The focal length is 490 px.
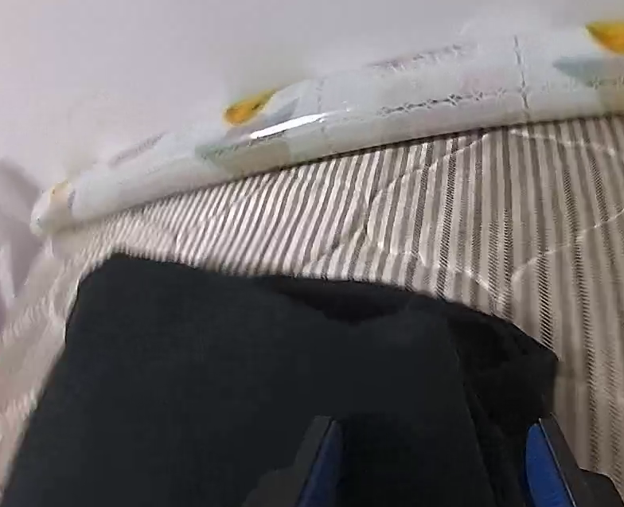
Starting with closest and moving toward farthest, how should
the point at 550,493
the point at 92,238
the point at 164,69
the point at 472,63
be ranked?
the point at 550,493 → the point at 472,63 → the point at 164,69 → the point at 92,238

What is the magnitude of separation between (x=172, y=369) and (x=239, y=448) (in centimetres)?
5.1

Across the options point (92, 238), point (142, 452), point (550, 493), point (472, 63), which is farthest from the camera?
point (92, 238)

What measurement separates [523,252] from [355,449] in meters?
0.126

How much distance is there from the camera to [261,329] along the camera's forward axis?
179 millimetres

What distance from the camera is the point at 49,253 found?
0.442 m

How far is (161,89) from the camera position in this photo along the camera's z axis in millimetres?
367

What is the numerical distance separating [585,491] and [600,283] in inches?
5.10

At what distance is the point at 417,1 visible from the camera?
0.879 ft

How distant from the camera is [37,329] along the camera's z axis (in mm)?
366

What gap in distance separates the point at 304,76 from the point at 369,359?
23.6cm

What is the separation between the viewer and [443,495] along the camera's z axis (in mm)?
110

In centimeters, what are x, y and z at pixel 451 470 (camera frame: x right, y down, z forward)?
(3.4, 5.6, 11.4)

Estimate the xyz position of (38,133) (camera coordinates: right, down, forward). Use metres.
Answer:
(-0.285, -0.124, 0.436)

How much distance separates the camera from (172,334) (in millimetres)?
198

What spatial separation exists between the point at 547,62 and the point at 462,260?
0.405 ft

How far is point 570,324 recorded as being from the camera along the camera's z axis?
0.567 feet

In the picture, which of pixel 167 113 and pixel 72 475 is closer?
pixel 72 475

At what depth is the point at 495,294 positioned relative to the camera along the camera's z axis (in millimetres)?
197

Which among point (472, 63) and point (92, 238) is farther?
point (92, 238)

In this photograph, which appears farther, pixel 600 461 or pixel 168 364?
pixel 168 364

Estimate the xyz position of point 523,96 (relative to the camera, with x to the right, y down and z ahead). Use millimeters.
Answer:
(111, -89, 243)

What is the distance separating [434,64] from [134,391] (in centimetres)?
23.0
